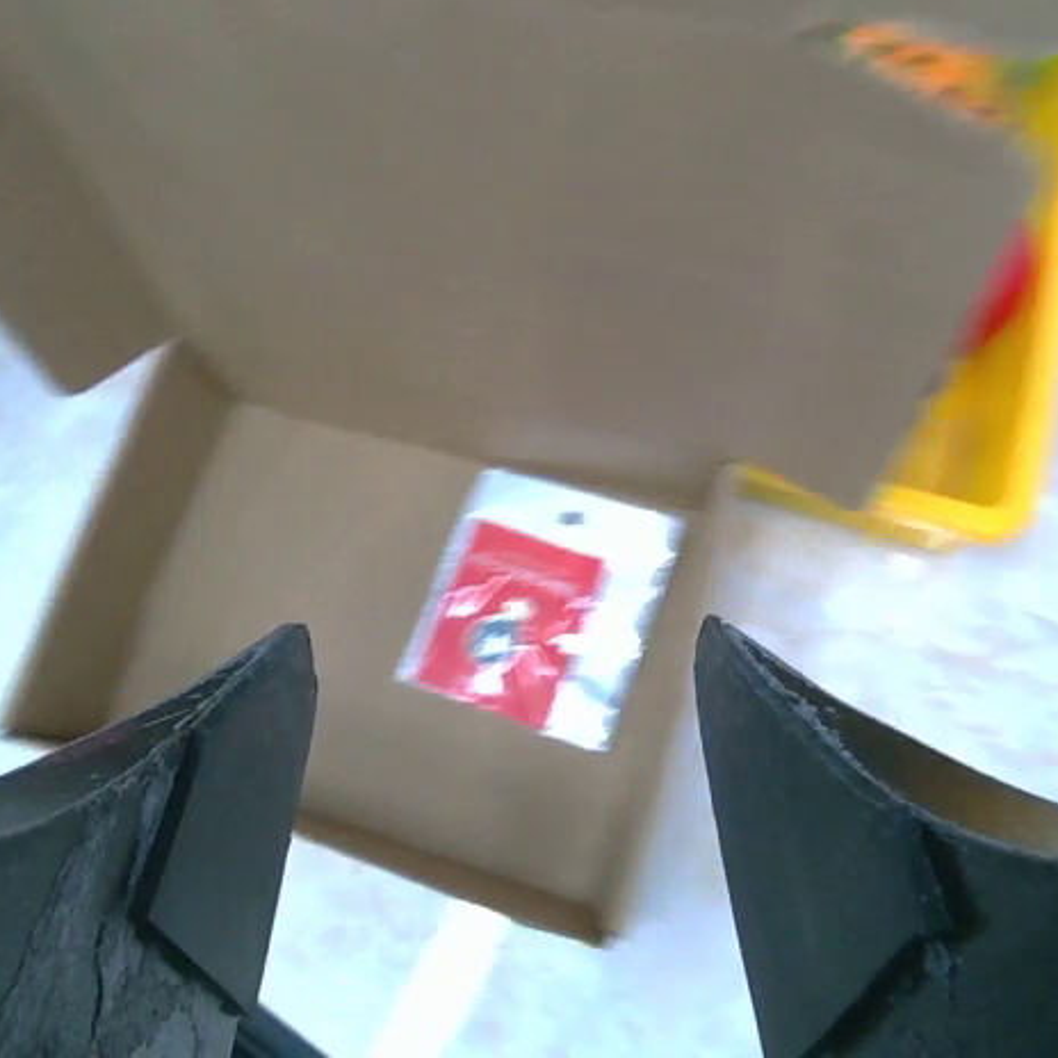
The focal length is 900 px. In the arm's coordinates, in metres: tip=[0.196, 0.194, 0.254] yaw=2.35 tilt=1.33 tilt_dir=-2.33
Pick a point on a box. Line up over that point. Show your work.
Box: at (566, 224)
Going straight down, the gripper lands at: (589, 825)
Gap right in the image ≈ 0.009 m (measured parallel to the ground, though from here the point appears left of the landing spot)
Gap up in the image ≈ 0.141 m
Image right, in the arm's axes = (cos(yaw), sin(yaw)) = (cos(2.35), sin(2.35)) = (-0.703, 0.711)
Image up, in the arm's axes = (-sin(yaw), cos(yaw)) = (-0.711, -0.703)
Move = gap right * image right + gap up * image up = 0.009 * (-0.703, 0.711) + 0.141 * (-0.711, -0.703) = (-0.107, -0.093) m
Goal = tip + move = (0.196, 0.194) + (-0.107, -0.093) = (0.089, 0.101) m
Distance to move = sqrt((-0.107)^2 + (-0.093)^2) = 0.142 m
Lined up before the move (within 0.02 m)? 0.142 >= 0.02, so no
